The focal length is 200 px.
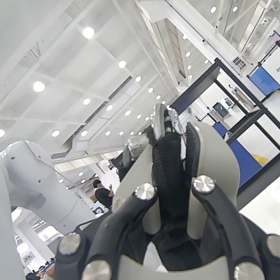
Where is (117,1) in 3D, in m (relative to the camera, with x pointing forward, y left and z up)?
(3.217, 0.364, 2.156)

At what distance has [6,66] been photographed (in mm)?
2829

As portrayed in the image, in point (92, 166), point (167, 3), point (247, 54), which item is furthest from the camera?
point (92, 166)

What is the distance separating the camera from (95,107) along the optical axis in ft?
17.046

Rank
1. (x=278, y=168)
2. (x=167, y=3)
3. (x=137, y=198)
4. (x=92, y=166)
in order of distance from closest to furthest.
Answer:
1. (x=137, y=198)
2. (x=278, y=168)
3. (x=167, y=3)
4. (x=92, y=166)

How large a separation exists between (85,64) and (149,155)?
4.158 meters

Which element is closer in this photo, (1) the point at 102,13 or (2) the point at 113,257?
(2) the point at 113,257

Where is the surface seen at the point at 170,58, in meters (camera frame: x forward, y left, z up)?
(4.983, -0.743, 2.001)

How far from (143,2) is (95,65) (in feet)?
5.246

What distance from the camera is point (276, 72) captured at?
157.22 inches

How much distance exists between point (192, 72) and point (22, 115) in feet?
12.558

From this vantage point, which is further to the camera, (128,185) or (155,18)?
(155,18)

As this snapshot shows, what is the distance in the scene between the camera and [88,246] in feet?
0.251

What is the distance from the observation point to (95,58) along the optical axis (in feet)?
13.059

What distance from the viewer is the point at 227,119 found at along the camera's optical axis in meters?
4.041

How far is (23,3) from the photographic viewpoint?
2.485 meters

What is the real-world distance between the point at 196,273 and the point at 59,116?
489.8 cm

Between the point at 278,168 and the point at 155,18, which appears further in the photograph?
the point at 155,18

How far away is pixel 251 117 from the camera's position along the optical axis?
0.953 metres

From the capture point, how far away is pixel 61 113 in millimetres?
4608

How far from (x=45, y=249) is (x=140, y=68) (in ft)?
15.311

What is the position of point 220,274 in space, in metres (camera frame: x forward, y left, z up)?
(0.056, -0.024, -0.042)

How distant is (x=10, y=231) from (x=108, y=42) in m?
4.022
